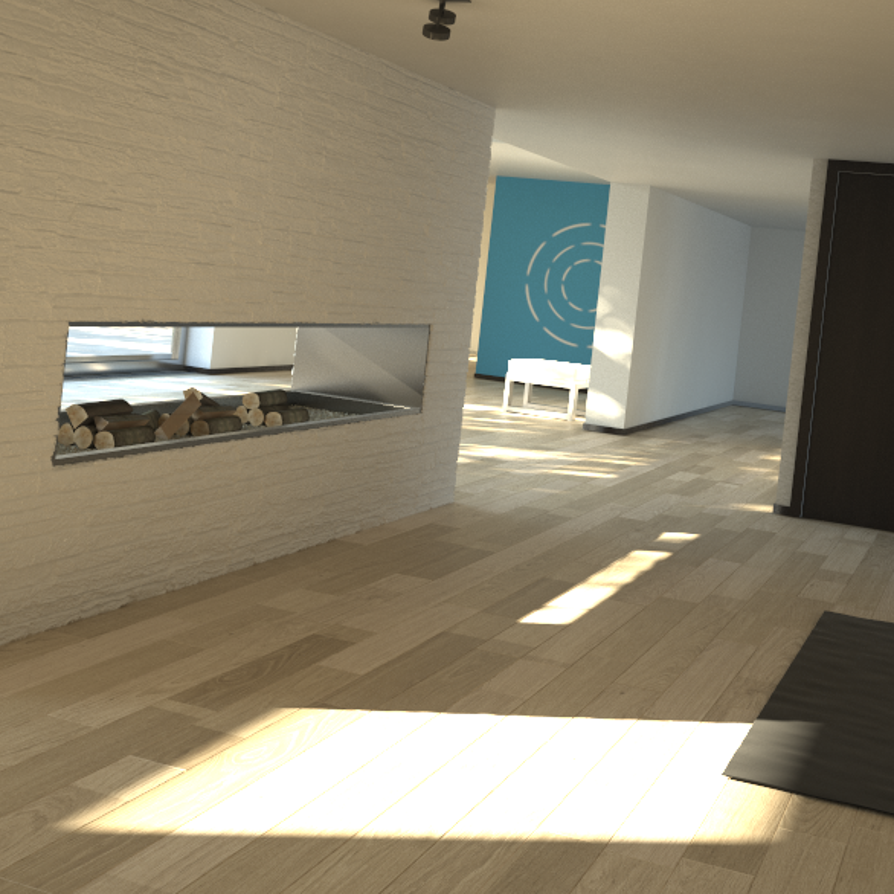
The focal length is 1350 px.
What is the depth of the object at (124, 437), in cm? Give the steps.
Endpoints: (93, 438), (155, 430)
True size: about 21.3 cm
Size in pixels = sqrt((155 - 93)^2 + (438 - 430)^2) = 63 px
Distance = focal length * true size / size in pixels = 1350 * 21.3 / 63 = 456.4 cm
